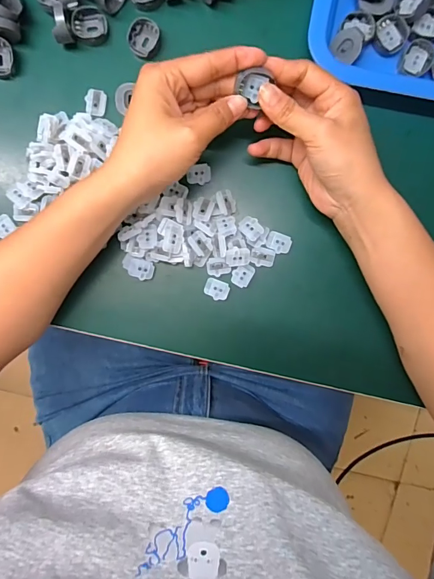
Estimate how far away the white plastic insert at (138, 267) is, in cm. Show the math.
Opposite edges: (122, 263), (153, 273)
Actual size ≈ 3.0 cm
Size in the image = √((153 - 122)² + (273 - 263)²) = 33 px
Focal length ≈ 390 px
Distance from the camera = focal length × actual size / size in the image = 390 × 3.0 / 33 = 35.5 cm
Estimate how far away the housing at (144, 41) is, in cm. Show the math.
Opposite edges: (144, 17), (144, 60)
Actual size ≈ 3.7 cm
Size in the image = 60 - 17 = 43 px
Distance from the camera = focal length × actual size / size in the image = 390 × 3.7 / 43 = 33.6 cm
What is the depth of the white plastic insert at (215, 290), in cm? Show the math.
Opposite edges: (204, 285), (228, 294)
Actual size ≈ 2.3 cm
Size in the image = √((228 - 204)² + (294 - 285)²) = 26 px
Distance from the camera = focal length × actual size / size in the image = 390 × 2.3 / 26 = 34.5 cm
